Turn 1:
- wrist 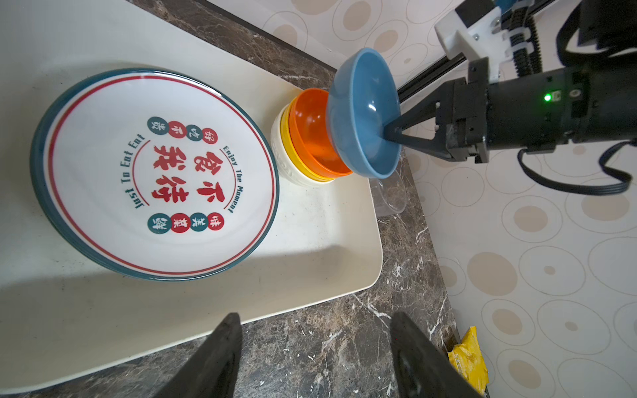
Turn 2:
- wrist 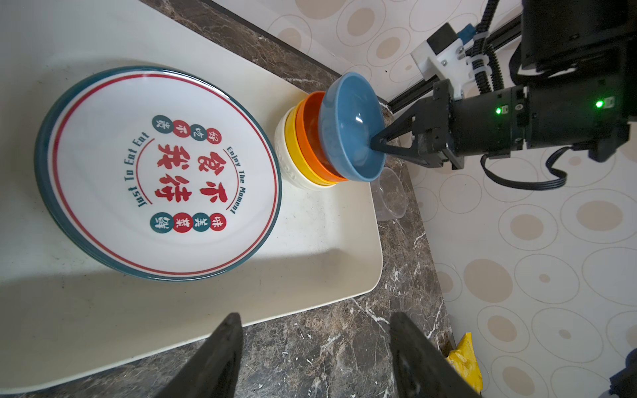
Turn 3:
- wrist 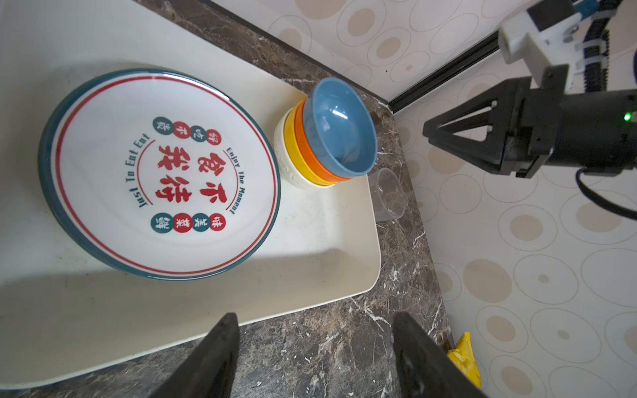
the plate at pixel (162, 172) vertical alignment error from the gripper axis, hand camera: Up: 0.011 meters
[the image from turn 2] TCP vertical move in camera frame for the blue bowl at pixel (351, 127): Up
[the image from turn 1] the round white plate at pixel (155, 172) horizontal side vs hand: Left
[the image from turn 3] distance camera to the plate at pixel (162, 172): 0.219 meters
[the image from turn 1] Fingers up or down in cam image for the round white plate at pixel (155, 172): Up
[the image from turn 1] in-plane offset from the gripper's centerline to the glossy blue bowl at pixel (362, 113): Right: 0.057 meters, up: 0.053 meters
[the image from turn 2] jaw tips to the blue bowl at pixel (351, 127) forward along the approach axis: 0.247 meters
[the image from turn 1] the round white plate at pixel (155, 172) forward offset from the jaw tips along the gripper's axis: 0.144 meters
